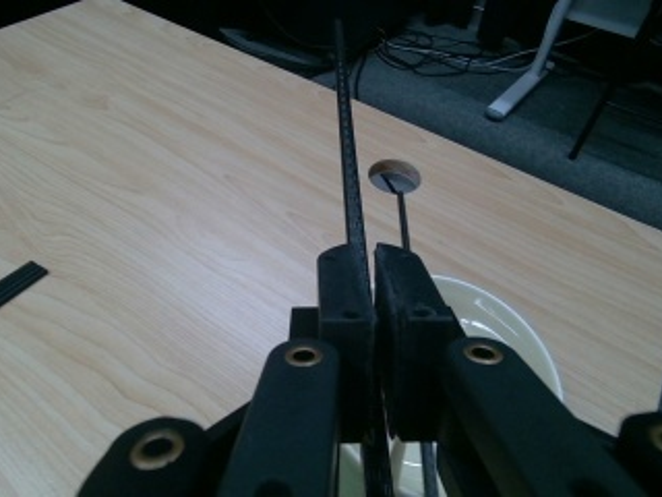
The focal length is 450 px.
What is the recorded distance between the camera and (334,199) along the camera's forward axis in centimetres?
40.2

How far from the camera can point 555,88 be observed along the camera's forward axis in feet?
5.85

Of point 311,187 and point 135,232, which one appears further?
point 311,187

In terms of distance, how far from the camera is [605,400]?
0.967 ft

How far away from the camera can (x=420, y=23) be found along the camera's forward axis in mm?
2043

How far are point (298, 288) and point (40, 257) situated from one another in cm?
20.2

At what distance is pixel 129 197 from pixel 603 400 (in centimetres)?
39.4

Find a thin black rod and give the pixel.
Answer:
(350, 133)

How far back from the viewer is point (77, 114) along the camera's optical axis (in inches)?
18.20

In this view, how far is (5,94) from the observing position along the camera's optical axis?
18.83 inches

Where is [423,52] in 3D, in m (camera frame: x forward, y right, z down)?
(1.878, 0.384, -0.818)

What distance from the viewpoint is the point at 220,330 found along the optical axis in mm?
312

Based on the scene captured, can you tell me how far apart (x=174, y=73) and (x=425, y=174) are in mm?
317

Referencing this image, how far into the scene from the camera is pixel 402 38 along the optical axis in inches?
76.36

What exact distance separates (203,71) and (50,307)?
0.33 m

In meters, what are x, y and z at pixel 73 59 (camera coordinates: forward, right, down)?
(0.532, -0.309, -0.227)

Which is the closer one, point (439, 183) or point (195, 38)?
point (439, 183)

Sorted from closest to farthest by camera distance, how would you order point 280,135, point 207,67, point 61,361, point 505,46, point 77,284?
1. point 61,361
2. point 77,284
3. point 280,135
4. point 207,67
5. point 505,46
